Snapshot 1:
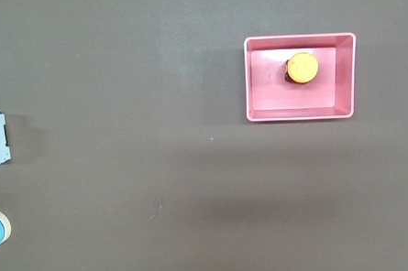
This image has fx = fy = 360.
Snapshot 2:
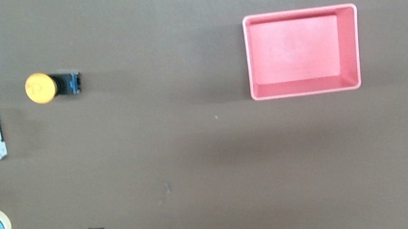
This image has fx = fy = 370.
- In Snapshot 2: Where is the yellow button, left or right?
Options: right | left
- left
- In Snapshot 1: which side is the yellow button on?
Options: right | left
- right
